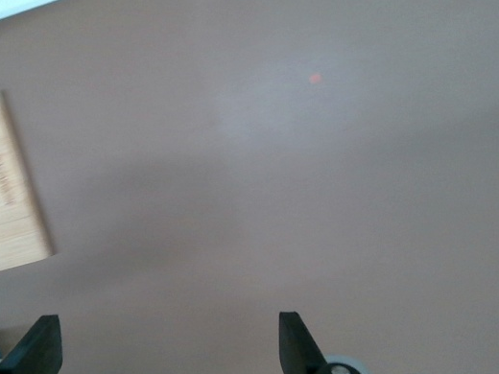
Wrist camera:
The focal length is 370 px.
What's the distance from my viewpoint to the cutting board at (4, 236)? (in inches) Leave out the unit.

20.2

How far does the cutting board sit to either side of the jaws? (in inches)

9.9 to the left

